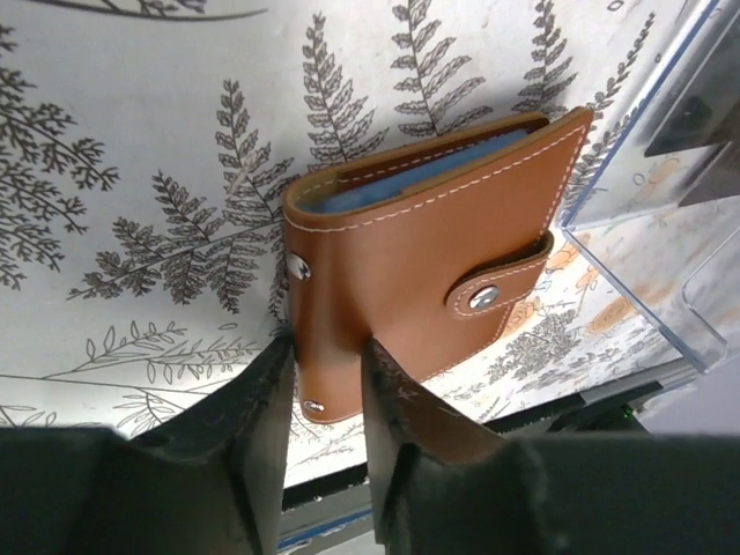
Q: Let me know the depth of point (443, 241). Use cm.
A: 12.1
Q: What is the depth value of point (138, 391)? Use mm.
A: 130
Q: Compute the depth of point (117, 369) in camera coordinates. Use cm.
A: 11.9
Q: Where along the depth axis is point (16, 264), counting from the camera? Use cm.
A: 8.5
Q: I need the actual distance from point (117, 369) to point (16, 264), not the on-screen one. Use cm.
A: 4.3
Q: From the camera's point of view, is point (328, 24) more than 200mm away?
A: no
